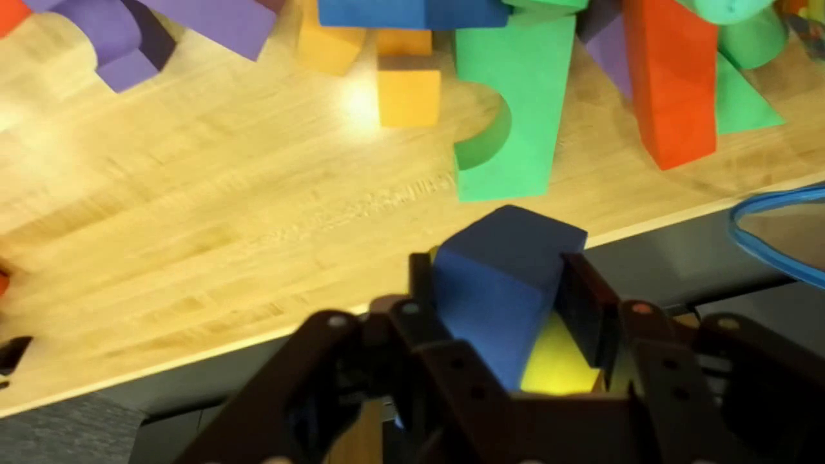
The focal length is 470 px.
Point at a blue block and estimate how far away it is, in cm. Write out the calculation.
Location: (497, 266)
Endpoints: (435, 259), (549, 311)
Size in the image = √((549 − 435)² + (311 − 259)²) = 125 px
Real size ≈ 4.0 cm
Distance from the camera = focal length × real size / size in the image = 470 × 4.0 / 125 = 15.0 cm
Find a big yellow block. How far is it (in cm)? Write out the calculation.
Location: (408, 73)
Endpoints: (409, 56), (409, 126)
Size in the image = 126 − 56 = 70 px
Real size ≈ 4.1 cm
Distance from the camera = focal length × real size / size in the image = 470 × 4.1 / 70 = 27.5 cm
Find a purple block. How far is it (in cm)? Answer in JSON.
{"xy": [600, 33], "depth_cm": 29.5}
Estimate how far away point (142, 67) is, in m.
0.302
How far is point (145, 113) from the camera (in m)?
0.363
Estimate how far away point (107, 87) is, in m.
0.345
